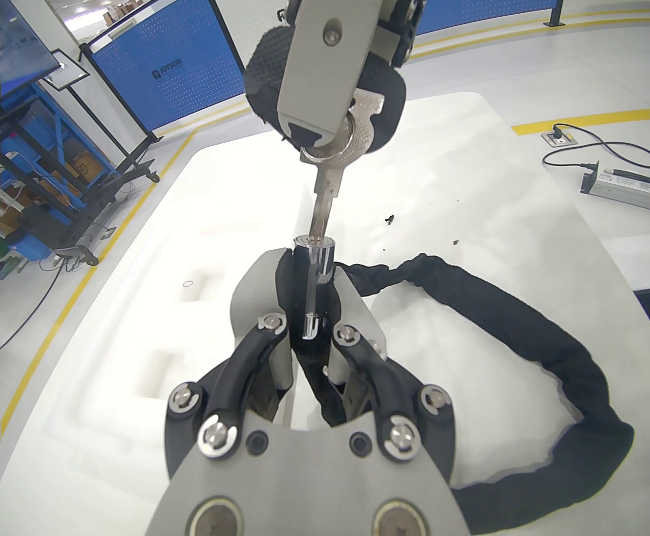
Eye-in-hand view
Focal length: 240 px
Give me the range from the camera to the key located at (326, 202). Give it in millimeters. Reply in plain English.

Around 100 mm.

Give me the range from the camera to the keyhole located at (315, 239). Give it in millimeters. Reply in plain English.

Around 114 mm.

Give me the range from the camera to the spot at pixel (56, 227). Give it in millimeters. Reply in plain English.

Around 1653 mm.

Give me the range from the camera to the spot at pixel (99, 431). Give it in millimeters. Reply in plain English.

Around 177 mm.

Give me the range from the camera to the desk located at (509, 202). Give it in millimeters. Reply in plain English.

Around 252 mm.

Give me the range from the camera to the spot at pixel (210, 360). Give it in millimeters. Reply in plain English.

Around 191 mm.

